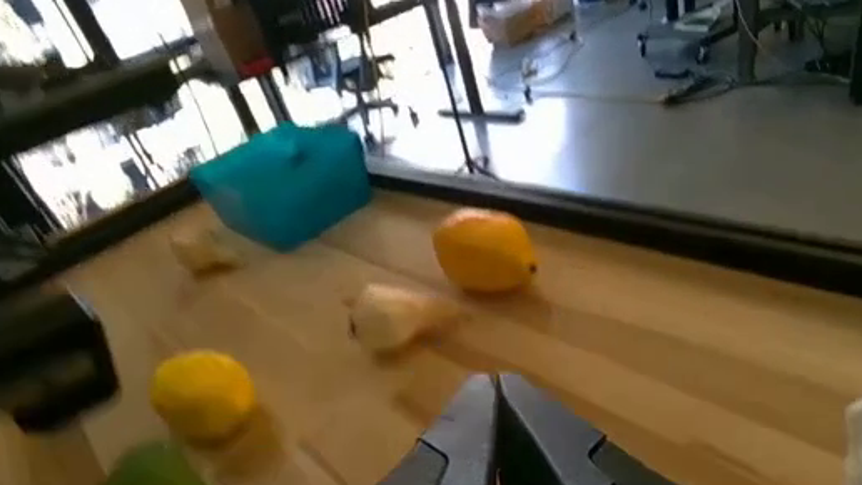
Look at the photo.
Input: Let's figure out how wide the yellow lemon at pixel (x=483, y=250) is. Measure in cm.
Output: 6.3 cm.
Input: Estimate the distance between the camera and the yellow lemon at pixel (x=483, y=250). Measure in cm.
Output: 32.9 cm.
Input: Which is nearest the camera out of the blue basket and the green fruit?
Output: The green fruit.
